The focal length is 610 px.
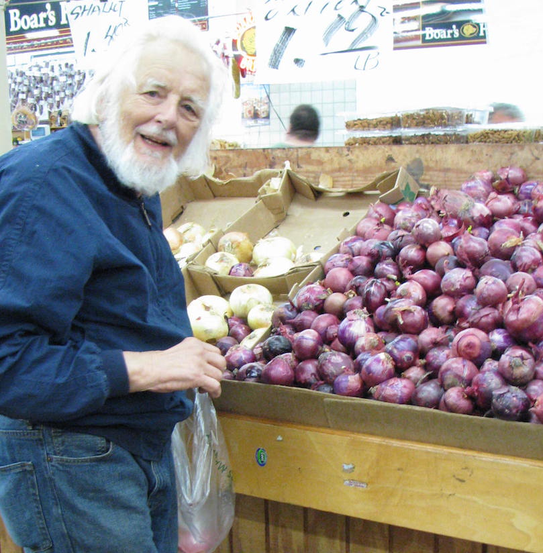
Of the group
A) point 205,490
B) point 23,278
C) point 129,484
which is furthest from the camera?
point 205,490

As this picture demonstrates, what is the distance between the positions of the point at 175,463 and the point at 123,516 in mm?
426

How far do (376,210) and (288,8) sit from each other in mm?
1255

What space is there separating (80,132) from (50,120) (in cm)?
438

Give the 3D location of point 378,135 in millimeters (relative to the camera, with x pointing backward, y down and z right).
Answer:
(-2914, -674, 512)

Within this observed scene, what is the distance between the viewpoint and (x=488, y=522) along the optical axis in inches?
54.2

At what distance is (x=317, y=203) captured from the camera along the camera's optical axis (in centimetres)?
285

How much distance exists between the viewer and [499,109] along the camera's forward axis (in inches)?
142

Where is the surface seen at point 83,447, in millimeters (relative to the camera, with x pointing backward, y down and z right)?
(-1152, 325, -356)

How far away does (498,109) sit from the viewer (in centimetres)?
361

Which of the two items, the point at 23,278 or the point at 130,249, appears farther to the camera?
the point at 130,249

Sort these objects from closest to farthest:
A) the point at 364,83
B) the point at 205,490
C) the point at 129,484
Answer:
the point at 129,484 < the point at 205,490 < the point at 364,83

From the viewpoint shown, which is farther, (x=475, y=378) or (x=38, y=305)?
(x=475, y=378)

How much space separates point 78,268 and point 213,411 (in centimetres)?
73

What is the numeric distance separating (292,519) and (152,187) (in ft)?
3.41

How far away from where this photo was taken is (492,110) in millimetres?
3486

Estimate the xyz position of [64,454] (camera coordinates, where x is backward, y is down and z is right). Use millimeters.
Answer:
(-1142, 334, -388)

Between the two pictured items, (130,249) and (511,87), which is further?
(511,87)

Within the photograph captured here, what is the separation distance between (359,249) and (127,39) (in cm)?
112

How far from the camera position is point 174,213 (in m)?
3.14

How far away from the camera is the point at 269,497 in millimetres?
1660

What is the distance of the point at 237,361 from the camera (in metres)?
1.81

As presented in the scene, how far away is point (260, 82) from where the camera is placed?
301 centimetres
